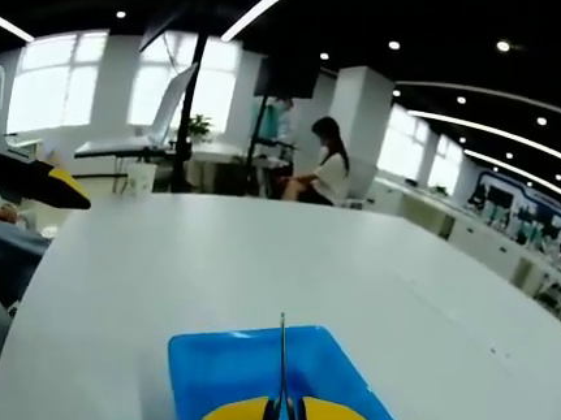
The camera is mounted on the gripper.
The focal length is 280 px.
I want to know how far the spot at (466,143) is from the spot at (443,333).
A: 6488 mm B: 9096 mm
A
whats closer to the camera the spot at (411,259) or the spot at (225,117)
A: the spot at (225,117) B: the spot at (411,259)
B
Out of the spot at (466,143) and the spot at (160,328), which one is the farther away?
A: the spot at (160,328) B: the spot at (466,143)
B
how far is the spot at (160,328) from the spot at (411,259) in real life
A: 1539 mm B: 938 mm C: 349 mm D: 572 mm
D
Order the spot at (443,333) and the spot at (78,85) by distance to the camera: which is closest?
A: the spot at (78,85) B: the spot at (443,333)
B
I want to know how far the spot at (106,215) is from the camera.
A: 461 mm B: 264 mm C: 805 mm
A
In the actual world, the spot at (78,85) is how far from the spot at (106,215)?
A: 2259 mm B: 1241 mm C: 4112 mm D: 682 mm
C
